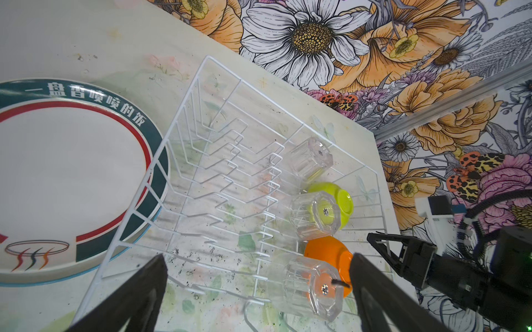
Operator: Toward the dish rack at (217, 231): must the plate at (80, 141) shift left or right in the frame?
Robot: right
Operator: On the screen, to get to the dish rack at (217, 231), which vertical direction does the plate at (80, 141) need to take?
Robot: down
